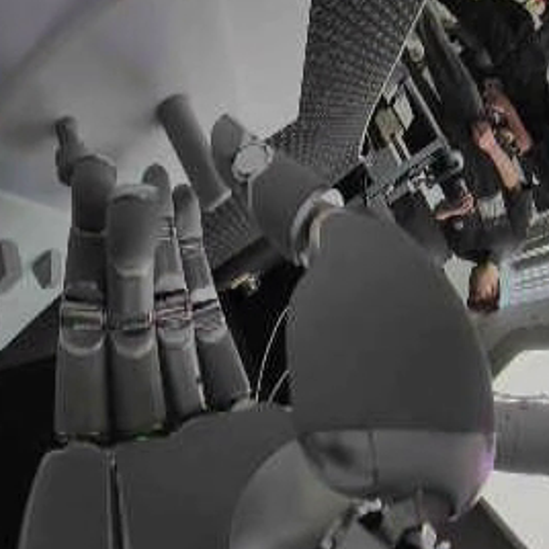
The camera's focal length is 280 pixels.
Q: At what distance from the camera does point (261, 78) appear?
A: 143 mm
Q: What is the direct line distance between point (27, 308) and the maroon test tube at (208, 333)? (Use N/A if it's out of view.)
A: N/A
